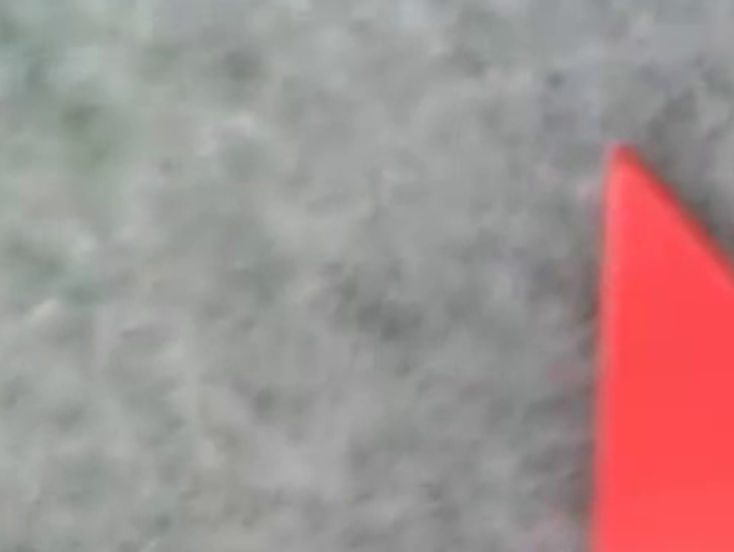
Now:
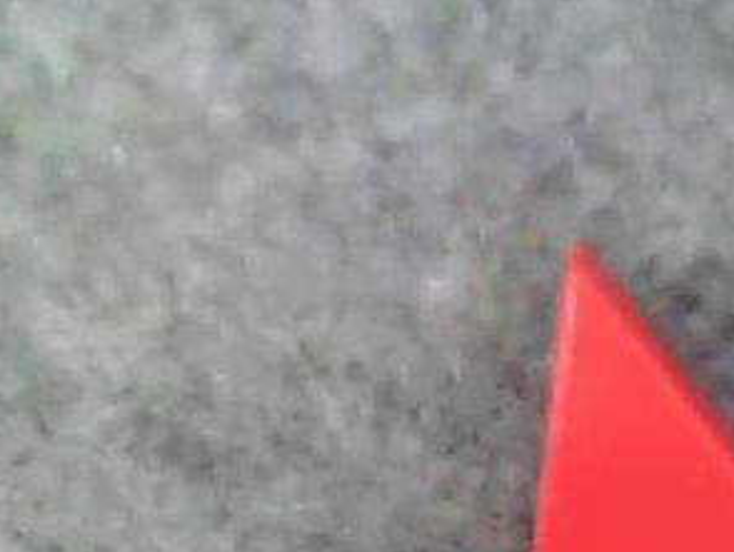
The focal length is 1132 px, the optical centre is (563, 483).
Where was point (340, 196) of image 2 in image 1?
[517, 118]
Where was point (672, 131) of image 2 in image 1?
out of view
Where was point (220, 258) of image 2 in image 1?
[420, 166]
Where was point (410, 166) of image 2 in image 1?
[572, 94]
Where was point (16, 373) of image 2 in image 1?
[253, 257]
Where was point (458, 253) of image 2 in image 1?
[604, 164]
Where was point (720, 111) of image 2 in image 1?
out of view
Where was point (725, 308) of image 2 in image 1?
out of view
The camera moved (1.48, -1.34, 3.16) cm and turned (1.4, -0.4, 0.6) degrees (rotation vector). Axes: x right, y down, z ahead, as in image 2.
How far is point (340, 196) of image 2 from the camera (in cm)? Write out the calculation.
In image 1: (517, 118)
Lens distortion: small
With the camera's turn undone = (517, 118) rotated by (-1.4, 0.4, -0.6) degrees = (522, 149)
Parallax in x = 522 − 340 = 182 px
Pixels from centre = 522 − 563 = -41 px
Depth = (focal length × move right − pixels from centre × move ahead) ÷ parallax = (1132 × 1.48 − (-41) × 3.16) ÷ 182 = (1675.36 − (-129.56)) ÷ 182 = 1804.92 ÷ 182 = 9.9 cm
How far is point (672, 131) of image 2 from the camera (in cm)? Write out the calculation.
In image 1: out of view, so can't triangulate
Depth ≈ 9.7 cm
